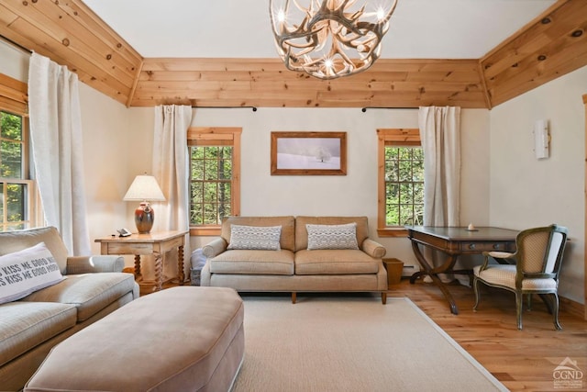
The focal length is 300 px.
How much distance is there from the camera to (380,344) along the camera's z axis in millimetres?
2391

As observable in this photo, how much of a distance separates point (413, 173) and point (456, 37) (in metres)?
1.81

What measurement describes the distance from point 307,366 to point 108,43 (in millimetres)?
3703

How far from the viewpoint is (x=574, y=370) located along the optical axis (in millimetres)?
2047

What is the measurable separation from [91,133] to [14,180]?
1058 mm

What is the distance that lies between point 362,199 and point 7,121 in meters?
3.91

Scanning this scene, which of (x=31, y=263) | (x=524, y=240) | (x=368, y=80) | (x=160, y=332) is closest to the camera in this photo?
(x=160, y=332)

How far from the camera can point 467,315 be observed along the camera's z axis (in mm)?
3008

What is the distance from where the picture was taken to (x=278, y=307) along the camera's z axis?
126 inches

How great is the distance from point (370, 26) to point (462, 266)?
12.6 feet

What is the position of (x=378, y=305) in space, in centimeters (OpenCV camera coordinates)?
(92, 118, 328)

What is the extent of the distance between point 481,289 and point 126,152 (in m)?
5.09

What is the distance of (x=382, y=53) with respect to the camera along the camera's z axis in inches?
146

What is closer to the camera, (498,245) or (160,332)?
(160,332)

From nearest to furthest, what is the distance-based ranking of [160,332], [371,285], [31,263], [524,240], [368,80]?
[160,332] → [31,263] → [524,240] → [371,285] → [368,80]

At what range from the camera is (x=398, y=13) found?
9.78ft

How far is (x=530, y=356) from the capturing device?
2227 millimetres

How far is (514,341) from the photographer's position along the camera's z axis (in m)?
2.47

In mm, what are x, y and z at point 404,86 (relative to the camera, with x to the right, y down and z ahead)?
(1482, -1464, 4074)

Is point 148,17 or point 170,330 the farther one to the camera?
point 148,17

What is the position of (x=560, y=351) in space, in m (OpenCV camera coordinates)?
(2.03, 1.17, 2.30)

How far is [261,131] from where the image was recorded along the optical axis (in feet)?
14.1

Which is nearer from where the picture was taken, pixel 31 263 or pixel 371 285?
pixel 31 263
